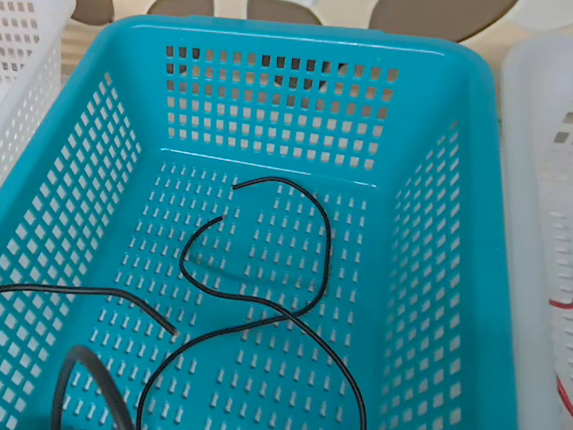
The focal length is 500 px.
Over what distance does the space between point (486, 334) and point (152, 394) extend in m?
0.183

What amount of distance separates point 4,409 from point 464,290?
253 mm

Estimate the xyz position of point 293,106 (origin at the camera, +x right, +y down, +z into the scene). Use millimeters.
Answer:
(1, -77, 398)

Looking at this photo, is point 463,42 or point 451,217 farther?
point 463,42

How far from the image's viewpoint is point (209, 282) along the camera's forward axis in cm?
36.2

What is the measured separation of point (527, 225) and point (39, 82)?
31.8 centimetres

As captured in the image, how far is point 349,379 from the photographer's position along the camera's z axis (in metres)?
0.330

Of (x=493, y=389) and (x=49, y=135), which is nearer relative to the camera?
(x=493, y=389)

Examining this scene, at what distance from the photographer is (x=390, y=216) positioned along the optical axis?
1.318ft

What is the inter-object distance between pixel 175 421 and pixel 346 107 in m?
0.236

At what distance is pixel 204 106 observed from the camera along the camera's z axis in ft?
1.327

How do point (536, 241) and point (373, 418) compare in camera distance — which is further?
point (373, 418)

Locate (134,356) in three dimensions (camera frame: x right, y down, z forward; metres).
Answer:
(-0.100, 0.089, 0.323)

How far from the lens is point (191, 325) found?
1.117ft

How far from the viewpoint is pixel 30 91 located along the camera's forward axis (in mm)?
336

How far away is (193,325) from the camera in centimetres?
34.1

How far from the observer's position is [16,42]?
0.426 m

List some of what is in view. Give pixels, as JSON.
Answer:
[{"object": "thicker black cable", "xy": [91, 361]}]
